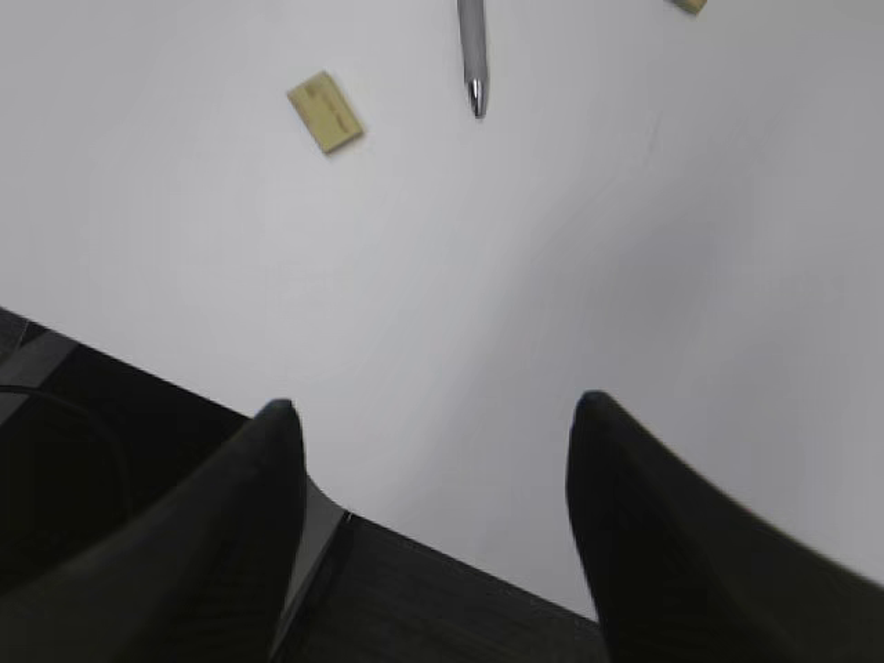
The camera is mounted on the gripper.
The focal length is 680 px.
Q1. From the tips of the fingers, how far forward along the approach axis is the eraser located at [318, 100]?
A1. ~9 in

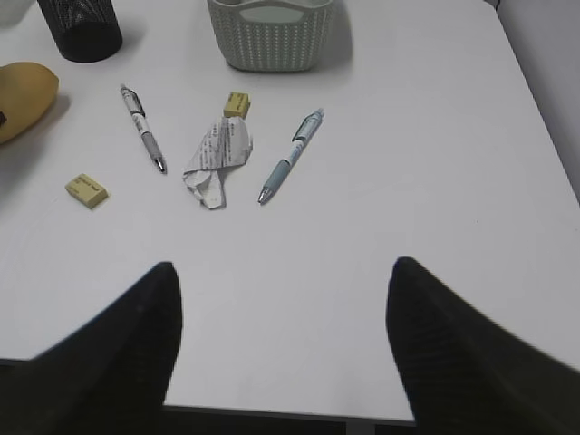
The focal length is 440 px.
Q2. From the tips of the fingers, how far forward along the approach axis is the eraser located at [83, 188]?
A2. ~11 in

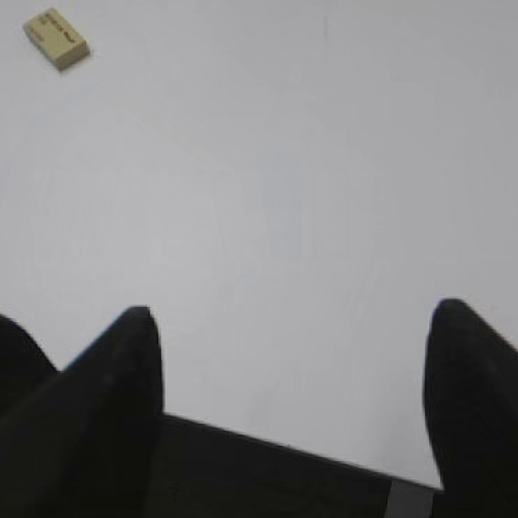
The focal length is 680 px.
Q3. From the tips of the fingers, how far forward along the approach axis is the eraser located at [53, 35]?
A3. ~11 in

